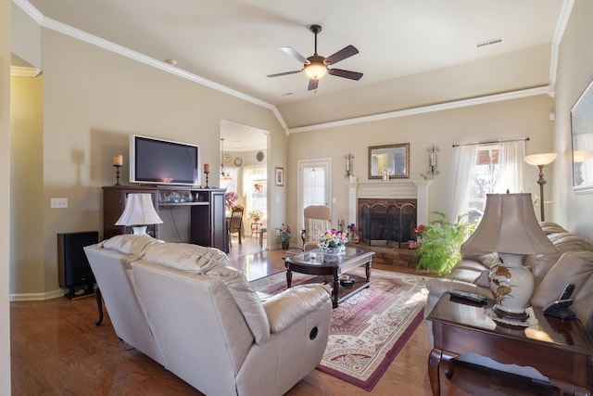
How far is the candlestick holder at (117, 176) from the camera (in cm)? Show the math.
Opposite edges: (117, 165), (117, 185)
Physical size across the view ≈ 28.8 cm
Size in the image = 185 - 165 = 20 px
Focal length ≈ 290 px
Distance from the camera = focal length · physical size / size in the image = 290 · 28.8 / 20 = 417.6 cm
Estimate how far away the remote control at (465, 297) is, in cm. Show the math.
Opposite edges: (449, 291), (486, 300)
Physical size across the view ≈ 24.4 cm
Size in the image = √((486 - 449)² + (300 - 291)²) = 38 px
Distance from the camera = focal length · physical size / size in the image = 290 · 24.4 / 38 = 186.2 cm
